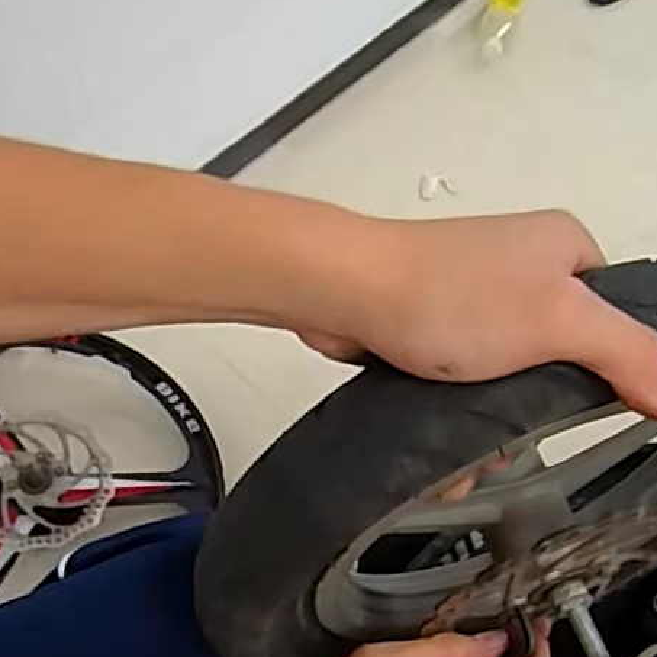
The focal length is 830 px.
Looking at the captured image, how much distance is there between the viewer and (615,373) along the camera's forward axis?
0.804 ft

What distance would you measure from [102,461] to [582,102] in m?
0.913

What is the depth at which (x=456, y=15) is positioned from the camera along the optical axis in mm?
1426

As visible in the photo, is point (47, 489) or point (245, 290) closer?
point (245, 290)

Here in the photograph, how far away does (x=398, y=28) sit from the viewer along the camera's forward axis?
1394 millimetres

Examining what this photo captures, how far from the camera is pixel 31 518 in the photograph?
917mm

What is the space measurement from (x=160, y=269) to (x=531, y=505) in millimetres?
208

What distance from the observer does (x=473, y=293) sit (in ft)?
0.793

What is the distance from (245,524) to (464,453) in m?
0.087

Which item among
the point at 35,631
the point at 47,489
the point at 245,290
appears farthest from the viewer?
the point at 47,489

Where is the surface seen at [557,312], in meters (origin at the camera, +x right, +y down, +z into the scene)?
(0.066, -0.004, 0.236)

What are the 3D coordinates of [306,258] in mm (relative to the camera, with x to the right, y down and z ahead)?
(-6, -19, 250)

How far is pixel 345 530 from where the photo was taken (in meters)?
0.271

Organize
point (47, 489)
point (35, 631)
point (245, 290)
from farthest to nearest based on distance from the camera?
1. point (47, 489)
2. point (35, 631)
3. point (245, 290)

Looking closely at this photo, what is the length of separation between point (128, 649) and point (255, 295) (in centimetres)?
25.9

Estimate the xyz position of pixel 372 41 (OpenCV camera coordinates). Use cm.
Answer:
(7.3, -43.4, 137.0)

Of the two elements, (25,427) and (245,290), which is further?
(25,427)

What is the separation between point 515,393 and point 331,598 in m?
0.153

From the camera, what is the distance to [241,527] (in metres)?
0.296

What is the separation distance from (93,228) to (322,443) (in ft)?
0.318

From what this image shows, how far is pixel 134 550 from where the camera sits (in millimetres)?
465

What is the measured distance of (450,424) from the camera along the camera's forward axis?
0.838 ft
